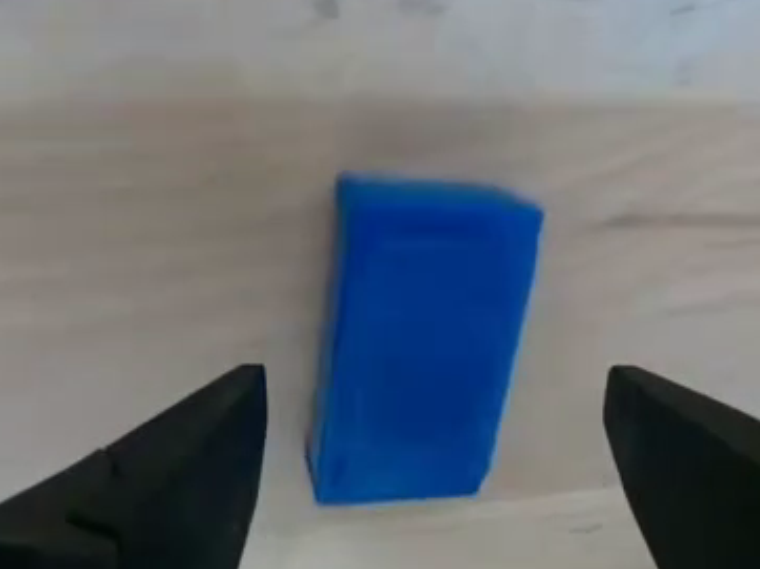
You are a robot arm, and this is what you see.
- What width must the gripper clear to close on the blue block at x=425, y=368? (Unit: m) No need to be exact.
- roughly 0.04 m
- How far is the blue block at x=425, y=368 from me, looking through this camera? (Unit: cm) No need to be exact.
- Looks like 13 cm.
